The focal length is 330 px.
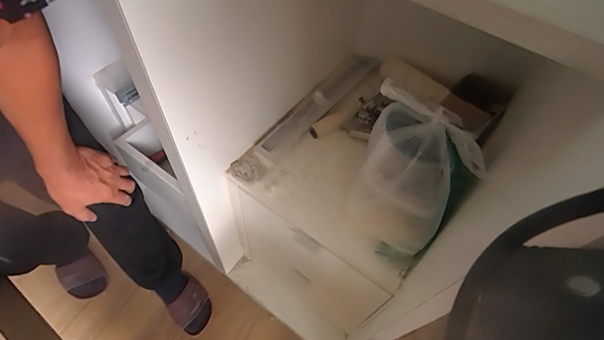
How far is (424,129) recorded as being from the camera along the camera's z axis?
1.449 feet

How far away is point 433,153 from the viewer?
0.427 meters

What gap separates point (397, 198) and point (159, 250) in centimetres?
58.0

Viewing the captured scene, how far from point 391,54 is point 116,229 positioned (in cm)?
71.1

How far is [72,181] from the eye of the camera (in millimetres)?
501

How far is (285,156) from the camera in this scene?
64.7 centimetres

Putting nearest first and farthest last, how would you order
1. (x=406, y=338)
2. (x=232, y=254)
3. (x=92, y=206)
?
1. (x=92, y=206)
2. (x=406, y=338)
3. (x=232, y=254)

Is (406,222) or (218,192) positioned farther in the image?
(218,192)

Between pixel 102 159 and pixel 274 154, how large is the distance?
0.294 m

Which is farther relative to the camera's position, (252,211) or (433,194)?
(252,211)

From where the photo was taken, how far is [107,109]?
0.806m

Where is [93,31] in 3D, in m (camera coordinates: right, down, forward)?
(-0.436, -0.289, 0.691)

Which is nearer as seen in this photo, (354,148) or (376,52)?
(354,148)

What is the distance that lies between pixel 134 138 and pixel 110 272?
1.374ft

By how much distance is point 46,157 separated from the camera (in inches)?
18.10

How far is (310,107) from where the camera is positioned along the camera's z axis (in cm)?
70.0

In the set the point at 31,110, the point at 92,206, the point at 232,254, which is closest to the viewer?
the point at 31,110

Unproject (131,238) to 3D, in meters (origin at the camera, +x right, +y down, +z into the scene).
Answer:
(-0.377, 0.152, 0.729)

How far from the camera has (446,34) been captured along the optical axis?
1.811 feet

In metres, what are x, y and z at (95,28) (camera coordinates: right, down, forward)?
(-0.431, -0.295, 0.689)

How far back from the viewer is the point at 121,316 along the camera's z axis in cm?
90.3

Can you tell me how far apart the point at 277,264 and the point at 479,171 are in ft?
1.768

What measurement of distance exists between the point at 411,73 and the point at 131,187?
0.628 m
